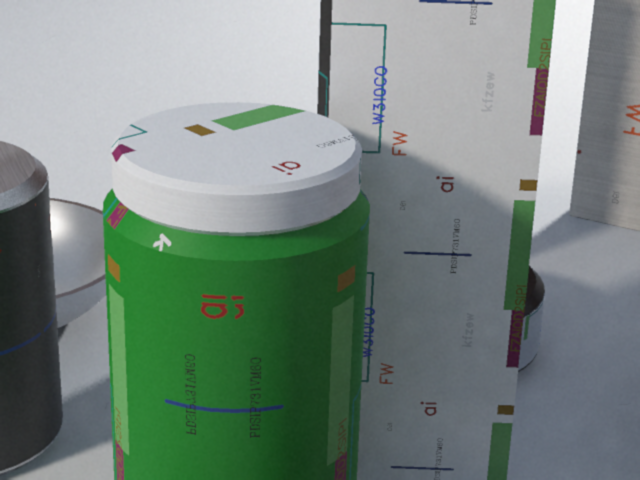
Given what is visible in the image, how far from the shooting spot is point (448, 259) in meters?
0.445

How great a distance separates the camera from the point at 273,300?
36.9cm

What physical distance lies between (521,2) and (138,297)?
0.147 m

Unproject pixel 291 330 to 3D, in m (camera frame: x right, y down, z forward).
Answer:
(-0.008, 0.026, 0.376)

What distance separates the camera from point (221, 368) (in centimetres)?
37.6

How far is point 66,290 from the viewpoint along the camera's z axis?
0.617 metres

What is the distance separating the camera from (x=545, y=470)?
1.647 ft

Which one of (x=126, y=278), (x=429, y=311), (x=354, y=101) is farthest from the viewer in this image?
(x=429, y=311)

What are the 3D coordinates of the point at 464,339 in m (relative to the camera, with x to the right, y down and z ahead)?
(0.050, 0.034, 0.457)

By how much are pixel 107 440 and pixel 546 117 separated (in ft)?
1.491

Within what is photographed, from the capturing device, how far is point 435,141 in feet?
1.402

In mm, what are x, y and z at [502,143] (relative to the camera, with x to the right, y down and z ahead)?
(59, -31, 427)

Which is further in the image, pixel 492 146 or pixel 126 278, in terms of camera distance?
pixel 492 146

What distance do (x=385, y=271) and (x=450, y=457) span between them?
78 millimetres

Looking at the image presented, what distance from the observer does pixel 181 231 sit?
36.7cm

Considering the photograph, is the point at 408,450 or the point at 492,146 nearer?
the point at 492,146

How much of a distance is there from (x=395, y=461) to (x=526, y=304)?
108 mm

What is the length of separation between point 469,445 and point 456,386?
2.5cm

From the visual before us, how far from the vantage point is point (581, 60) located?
0.991 metres

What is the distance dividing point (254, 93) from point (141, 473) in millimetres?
523

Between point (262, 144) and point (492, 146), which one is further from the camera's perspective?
point (492, 146)

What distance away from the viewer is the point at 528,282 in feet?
1.865

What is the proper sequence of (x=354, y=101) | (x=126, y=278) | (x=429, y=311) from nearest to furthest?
(x=126, y=278), (x=354, y=101), (x=429, y=311)
